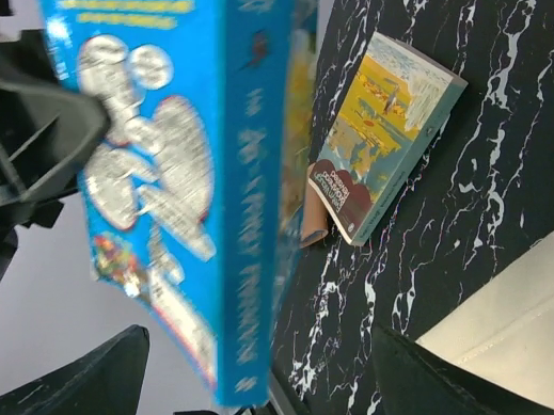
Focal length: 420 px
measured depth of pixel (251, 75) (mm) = 119
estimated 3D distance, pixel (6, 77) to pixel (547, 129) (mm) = 327
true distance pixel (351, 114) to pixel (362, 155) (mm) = 56
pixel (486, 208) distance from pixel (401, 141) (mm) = 109
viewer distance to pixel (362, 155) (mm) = 453
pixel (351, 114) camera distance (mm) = 478
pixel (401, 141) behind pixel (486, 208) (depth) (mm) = 78
